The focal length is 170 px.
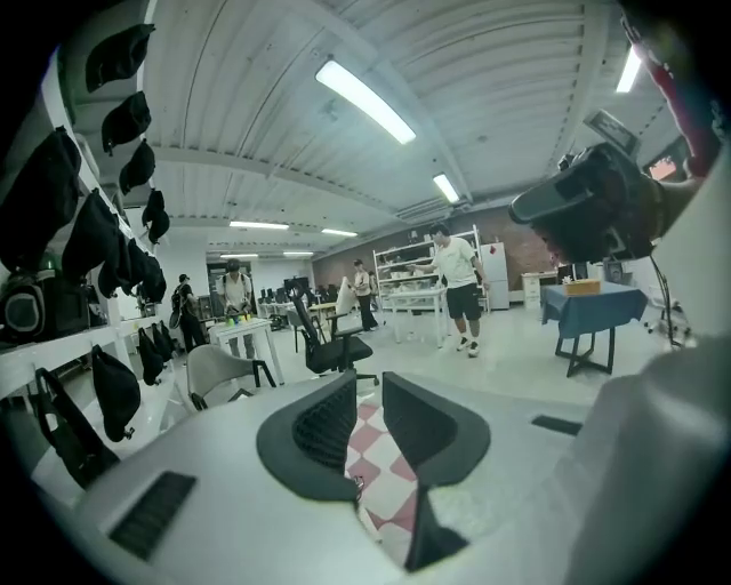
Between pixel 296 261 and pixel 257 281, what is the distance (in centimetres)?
137.1

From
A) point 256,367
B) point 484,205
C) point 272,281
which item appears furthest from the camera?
point 272,281

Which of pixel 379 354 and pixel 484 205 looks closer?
pixel 379 354

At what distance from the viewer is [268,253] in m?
4.68

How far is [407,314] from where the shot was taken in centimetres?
442.5

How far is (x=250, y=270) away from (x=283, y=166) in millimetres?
3630

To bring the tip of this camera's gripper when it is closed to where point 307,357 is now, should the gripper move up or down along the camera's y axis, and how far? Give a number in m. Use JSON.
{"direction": "down", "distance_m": 0.530}

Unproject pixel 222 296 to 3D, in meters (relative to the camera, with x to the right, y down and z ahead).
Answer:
(-2.006, 0.100, 1.948)

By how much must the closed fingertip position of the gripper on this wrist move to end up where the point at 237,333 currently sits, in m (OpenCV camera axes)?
(-1.331, 0.390, 1.353)

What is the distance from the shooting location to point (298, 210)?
3.54 meters

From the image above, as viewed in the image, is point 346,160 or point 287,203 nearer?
point 346,160

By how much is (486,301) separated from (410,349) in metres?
2.37

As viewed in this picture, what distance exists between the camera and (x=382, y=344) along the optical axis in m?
2.73

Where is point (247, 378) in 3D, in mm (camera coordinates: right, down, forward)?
(-1487, 1102, 1720)

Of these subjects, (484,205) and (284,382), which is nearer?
(284,382)

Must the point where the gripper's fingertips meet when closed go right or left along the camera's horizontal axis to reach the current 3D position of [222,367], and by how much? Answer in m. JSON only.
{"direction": "left", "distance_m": 0.966}

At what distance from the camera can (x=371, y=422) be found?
42.1 centimetres

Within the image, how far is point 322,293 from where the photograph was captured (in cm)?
528.3

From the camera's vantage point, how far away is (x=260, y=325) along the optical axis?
65.95 inches

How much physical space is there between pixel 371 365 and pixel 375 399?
673mm

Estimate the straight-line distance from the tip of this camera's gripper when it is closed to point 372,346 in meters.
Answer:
2.69

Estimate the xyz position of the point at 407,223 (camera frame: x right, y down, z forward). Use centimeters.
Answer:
(112.9, -192.3, 477.7)

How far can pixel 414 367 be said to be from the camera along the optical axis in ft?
6.11

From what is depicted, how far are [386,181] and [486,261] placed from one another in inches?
108.90

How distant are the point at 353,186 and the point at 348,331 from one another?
282.0 centimetres

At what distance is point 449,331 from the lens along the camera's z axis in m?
2.71

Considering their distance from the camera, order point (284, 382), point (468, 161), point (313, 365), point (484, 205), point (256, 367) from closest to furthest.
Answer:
point (256, 367)
point (313, 365)
point (284, 382)
point (468, 161)
point (484, 205)
